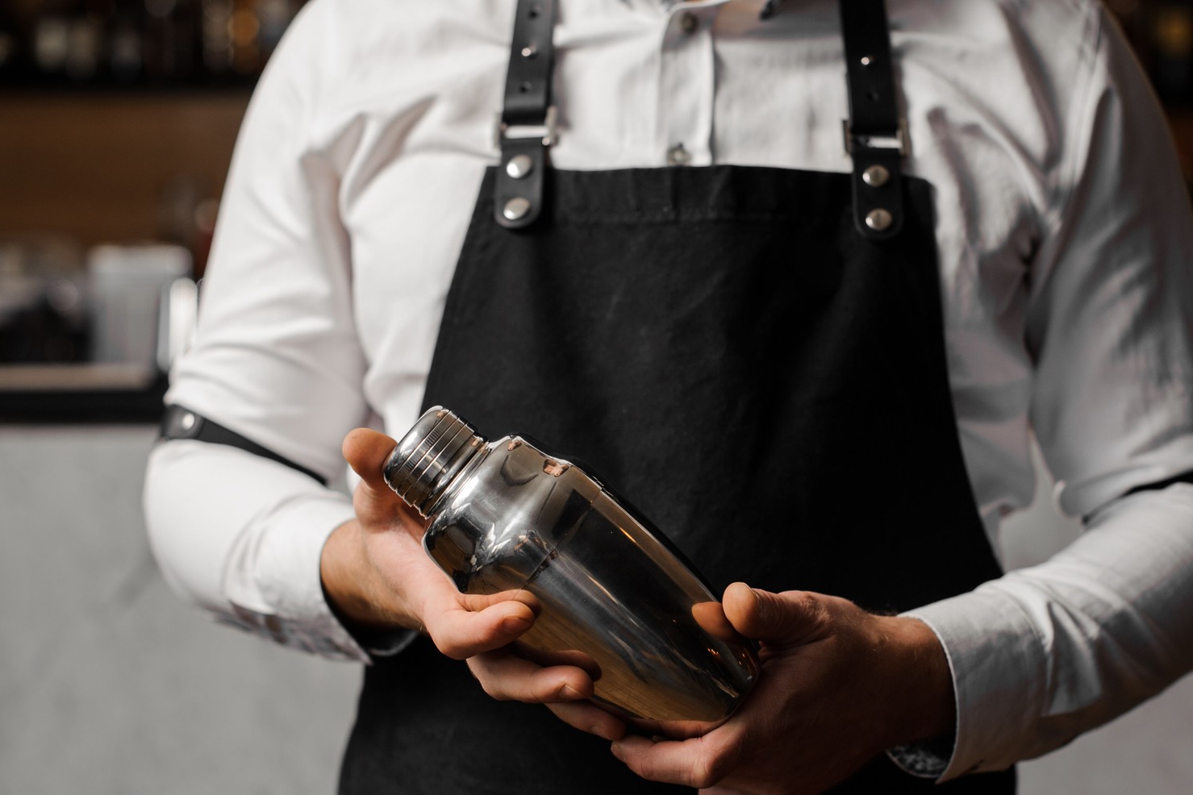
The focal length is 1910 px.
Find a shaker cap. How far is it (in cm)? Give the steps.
Pixel: (430, 457)
Edges: (399, 496), (461, 419)
Span in pixels = sqrt((461 - 399)^2 + (496 - 419)^2) = 99 px
Real span: about 4.6 cm
Distance = focal length * real span / span in pixels = 1910 * 4.6 / 99 = 88.7 cm
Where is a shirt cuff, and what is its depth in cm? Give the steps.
Pixel: (982, 686)
Edges: (965, 776), (999, 591)
Span in pixels = sqrt((999 - 965)^2 + (776 - 591)^2) = 188 px
Real span: about 10.0 cm
Distance = focal length * real span / span in pixels = 1910 * 10.0 / 188 = 101.6 cm
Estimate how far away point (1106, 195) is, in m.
1.10
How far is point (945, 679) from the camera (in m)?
1.00
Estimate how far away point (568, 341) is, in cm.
108.1
